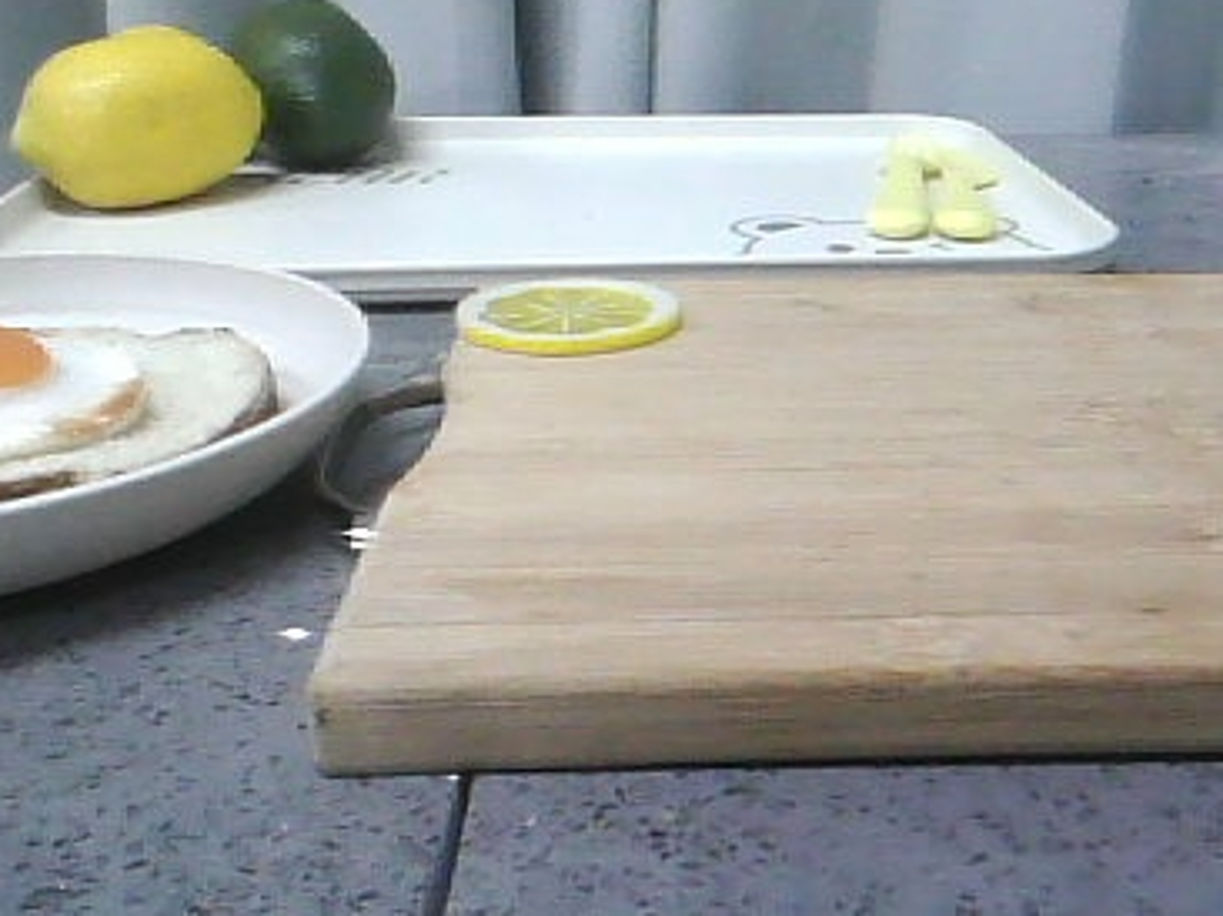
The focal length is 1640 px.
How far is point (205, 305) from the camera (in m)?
0.434
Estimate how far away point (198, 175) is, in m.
0.605
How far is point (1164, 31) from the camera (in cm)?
82.2
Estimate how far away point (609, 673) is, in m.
0.257
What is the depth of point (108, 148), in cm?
58.3
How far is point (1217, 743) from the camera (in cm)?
26.1
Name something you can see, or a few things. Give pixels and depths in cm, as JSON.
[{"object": "yellow lemon", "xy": [118, 118], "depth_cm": 58.3}, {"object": "green lime", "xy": [325, 85], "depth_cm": 65.0}]
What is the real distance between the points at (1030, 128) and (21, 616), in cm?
61.3
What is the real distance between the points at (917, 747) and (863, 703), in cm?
1.2
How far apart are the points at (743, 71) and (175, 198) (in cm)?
30.1
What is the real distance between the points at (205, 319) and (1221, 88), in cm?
61.9
